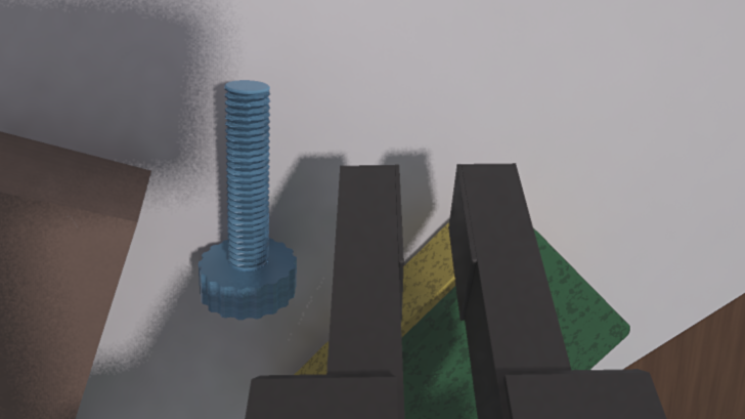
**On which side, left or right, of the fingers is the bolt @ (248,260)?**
Left

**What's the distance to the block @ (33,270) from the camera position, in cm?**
Approximately 10.3 centimetres

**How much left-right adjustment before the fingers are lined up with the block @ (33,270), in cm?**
7.9 centimetres to the left

